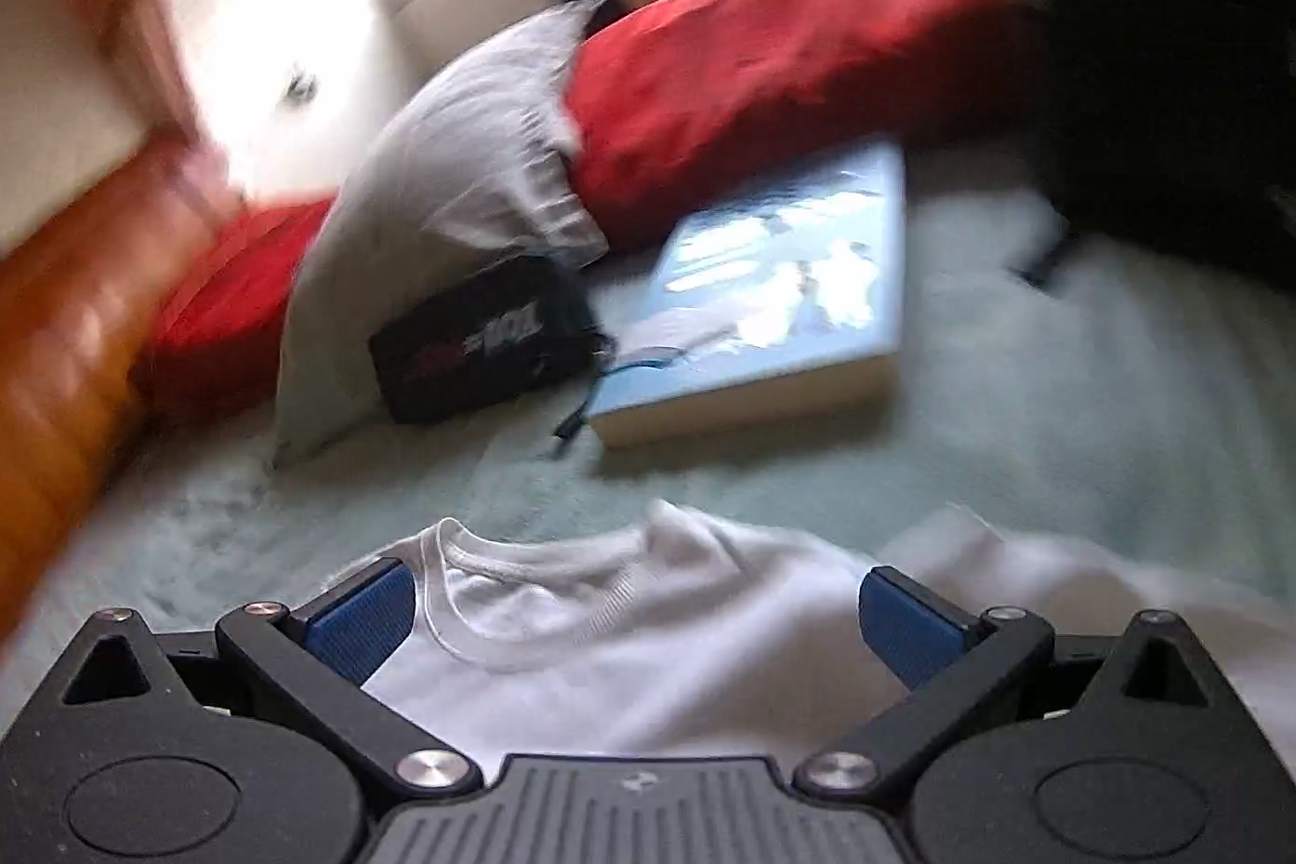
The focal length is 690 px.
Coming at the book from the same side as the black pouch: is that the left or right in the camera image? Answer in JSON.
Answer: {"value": "left"}
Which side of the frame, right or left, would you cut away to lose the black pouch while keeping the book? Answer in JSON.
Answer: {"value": "left"}
